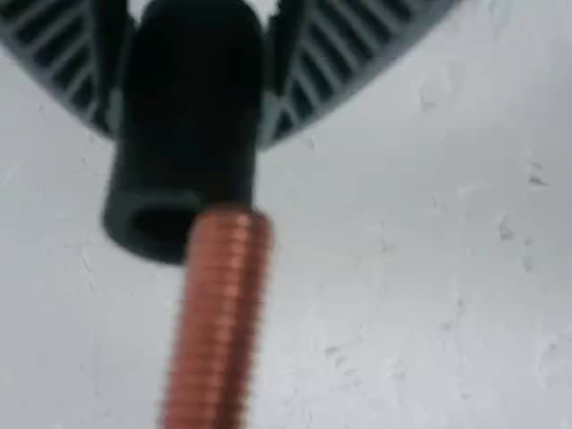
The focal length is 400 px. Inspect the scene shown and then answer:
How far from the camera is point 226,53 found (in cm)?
6.0

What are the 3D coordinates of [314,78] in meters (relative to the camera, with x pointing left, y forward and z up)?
(-0.005, 0.057, 0.018)

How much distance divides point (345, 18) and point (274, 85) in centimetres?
1.4

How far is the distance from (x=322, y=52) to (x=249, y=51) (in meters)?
0.014

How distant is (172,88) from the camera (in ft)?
0.187

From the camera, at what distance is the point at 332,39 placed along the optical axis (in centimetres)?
5.2

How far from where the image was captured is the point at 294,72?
0.183 ft

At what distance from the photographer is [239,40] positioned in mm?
62

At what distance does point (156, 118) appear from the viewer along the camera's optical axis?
56mm

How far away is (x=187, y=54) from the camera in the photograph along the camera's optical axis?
59 millimetres

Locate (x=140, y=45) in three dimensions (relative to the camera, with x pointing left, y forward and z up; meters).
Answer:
(0.021, 0.060, 0.024)

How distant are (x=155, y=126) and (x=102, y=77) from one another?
0.011m

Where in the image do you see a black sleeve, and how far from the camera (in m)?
[183,134], 0.056 m

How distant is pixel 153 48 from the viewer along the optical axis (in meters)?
0.060
